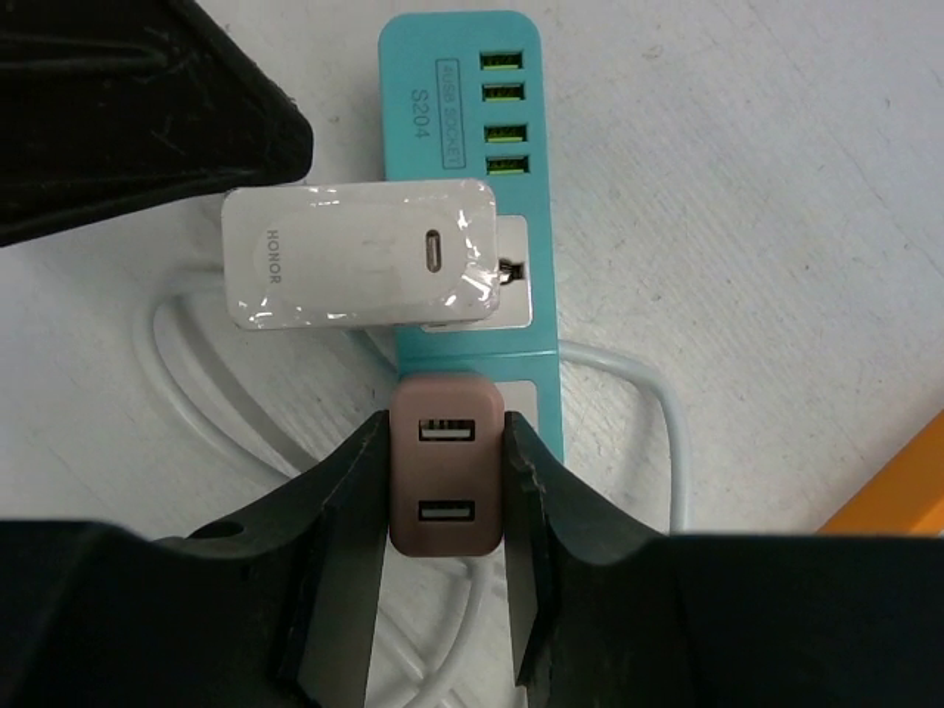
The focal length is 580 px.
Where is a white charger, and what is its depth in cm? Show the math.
Pixel: (372, 254)
Endpoints: (225, 260), (496, 249)
Size in the image = √((496 - 225)² + (260 - 249)²) = 271 px
Actual size ≈ 5.3 cm
Depth = focal length · actual size / size in the image = 580 · 5.3 / 271 = 11.3 cm
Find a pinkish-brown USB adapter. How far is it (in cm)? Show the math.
Pixel: (447, 416)
Endpoints: (446, 375), (446, 555)
Size in the image = 555 - 375 = 180 px
Actual size ≈ 3.9 cm
Depth = focal length · actual size / size in the image = 580 · 3.9 / 180 = 12.6 cm
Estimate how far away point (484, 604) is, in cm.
20.9
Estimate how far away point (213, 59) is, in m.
0.10
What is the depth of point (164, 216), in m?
0.19
